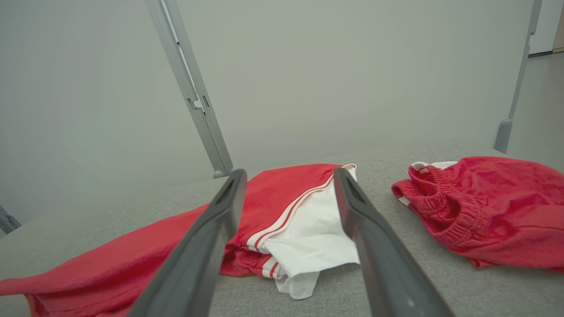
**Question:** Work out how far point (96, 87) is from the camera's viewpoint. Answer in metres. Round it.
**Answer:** 0.66 m

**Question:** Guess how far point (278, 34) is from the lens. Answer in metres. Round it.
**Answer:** 0.59 m

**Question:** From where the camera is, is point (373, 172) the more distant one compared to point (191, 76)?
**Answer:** No

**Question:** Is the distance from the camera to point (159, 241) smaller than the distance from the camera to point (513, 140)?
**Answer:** Yes

